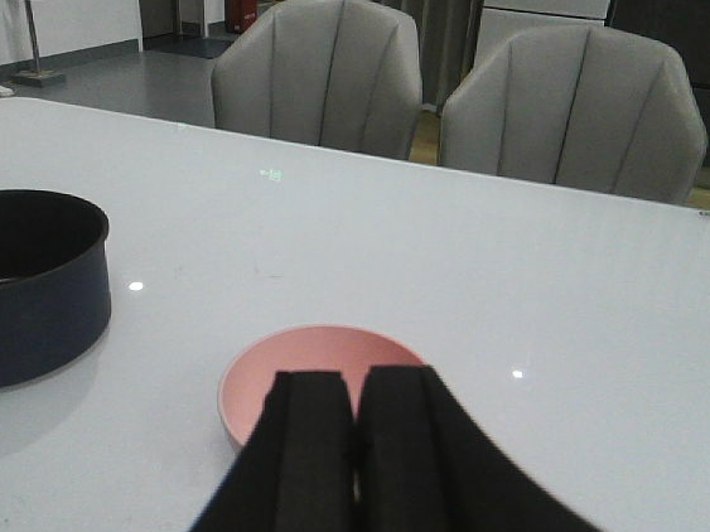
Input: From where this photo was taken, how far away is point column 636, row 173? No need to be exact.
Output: 118 cm
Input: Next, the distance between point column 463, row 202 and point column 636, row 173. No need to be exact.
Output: 55 cm
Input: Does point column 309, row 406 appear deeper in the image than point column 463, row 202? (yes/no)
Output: no
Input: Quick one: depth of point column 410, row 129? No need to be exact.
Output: 126 cm
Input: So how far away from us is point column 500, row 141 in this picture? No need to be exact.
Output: 126 cm
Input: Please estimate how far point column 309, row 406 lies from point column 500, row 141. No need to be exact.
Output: 122 cm
